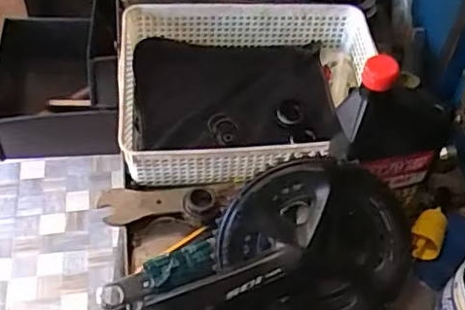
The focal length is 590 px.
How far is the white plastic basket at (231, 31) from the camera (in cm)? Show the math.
Endpoints: (118, 52), (375, 52)
Real size ≈ 33.5 cm
Apparent size = 375 - 118 = 257 px
Depth = focal length · real size / apparent size = 590 · 33.5 / 257 = 76.9 cm
